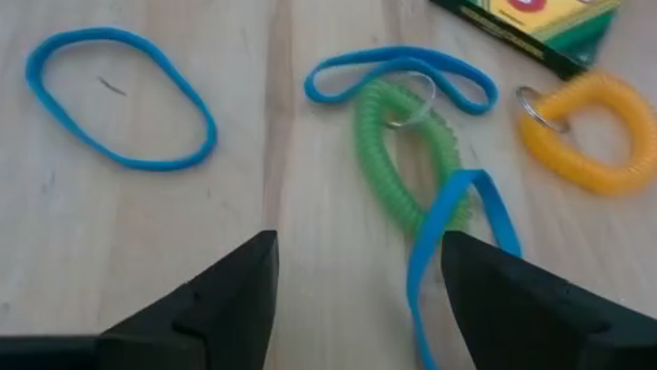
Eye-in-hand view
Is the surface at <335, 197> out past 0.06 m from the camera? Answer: Yep
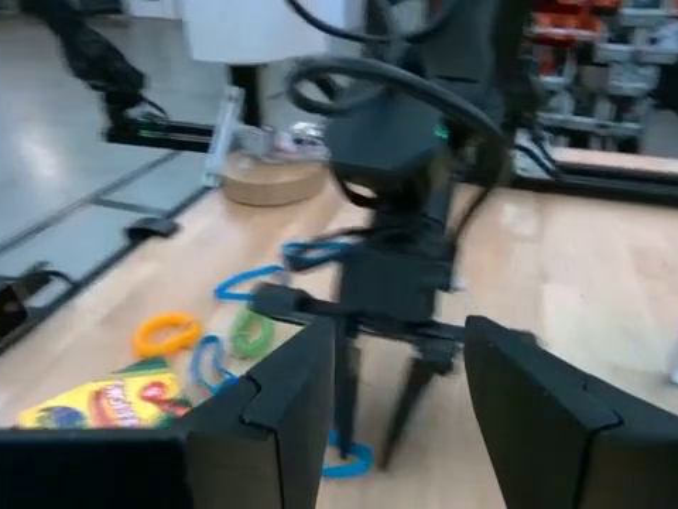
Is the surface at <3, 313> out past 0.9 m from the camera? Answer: Nope
